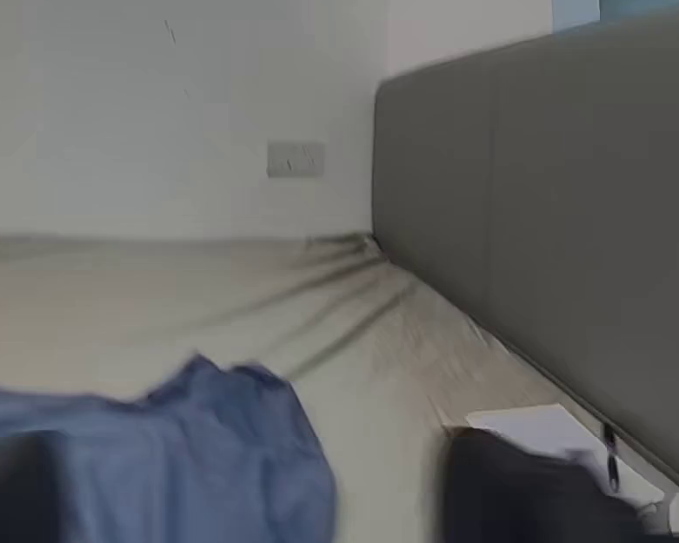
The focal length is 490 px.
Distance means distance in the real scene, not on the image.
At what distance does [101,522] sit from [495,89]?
824 mm

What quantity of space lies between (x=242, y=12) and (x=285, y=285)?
857 mm

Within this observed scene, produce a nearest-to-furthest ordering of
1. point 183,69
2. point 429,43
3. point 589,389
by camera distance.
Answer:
point 589,389, point 429,43, point 183,69

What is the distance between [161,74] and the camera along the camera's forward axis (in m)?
1.32

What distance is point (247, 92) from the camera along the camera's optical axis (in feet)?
4.58

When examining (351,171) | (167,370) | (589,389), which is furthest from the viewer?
(351,171)

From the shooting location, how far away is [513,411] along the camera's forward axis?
615 mm

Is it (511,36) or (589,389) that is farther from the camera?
(511,36)

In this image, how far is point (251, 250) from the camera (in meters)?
1.37

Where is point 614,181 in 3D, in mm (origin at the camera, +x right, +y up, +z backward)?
(339, 100, -543)

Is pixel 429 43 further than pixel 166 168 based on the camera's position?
No

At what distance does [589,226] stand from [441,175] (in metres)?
0.47

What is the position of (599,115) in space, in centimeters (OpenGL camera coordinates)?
(33.5, 18.4, -55.4)

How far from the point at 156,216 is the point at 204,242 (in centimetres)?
17.5

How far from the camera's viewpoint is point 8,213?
1.31 meters

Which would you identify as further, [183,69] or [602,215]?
[183,69]

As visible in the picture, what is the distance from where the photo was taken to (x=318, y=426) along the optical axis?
0.58m

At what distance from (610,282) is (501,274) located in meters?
0.26

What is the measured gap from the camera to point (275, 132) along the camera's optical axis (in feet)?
4.75

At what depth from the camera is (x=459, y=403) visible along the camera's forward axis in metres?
0.64

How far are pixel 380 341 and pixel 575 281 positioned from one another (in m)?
0.34

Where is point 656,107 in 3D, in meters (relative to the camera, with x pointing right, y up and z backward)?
(0.360, 0.167, -0.461)

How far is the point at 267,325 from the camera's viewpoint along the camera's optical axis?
2.838 feet
